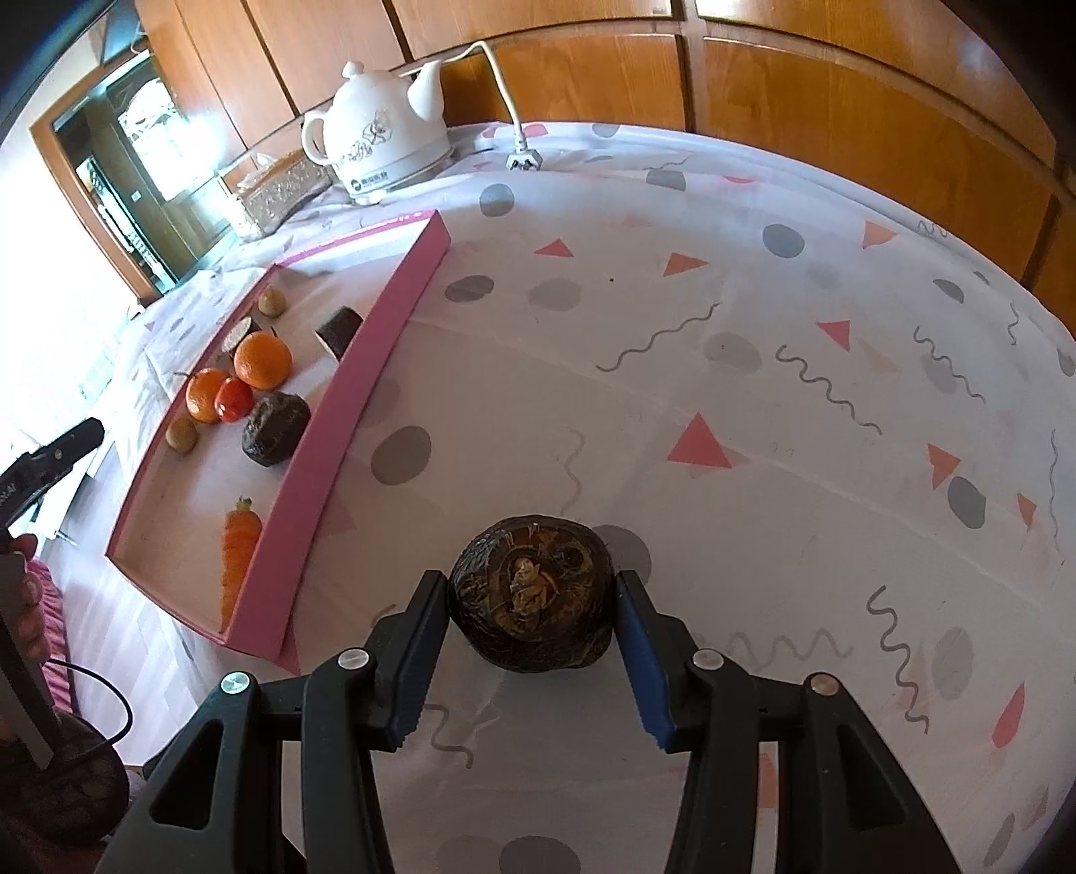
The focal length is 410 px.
To bring the carrot to the dark round fruit at <532, 583>, should the robot move it toward the left or the right side of the image?
Options: right | left
right
is the pink tray at <177, 535> left or right of the dark round fruit at <532, 583> in this picture?
Options: right | left
left
I'm curious, is the dark round fruit at <532, 583> wider than 4 inches?
Options: Yes | No
No
The dark round fruit at <532, 583> doesn't move, so does the carrot have to travel farther from the camera or closer to the camera to get to it?
Options: farther | closer
closer
To get to the dark round fruit at <532, 583>, which way along the depth axis does the pink tray at <177, 535> move, closer to the camera or farther from it?
Options: closer | farther
closer
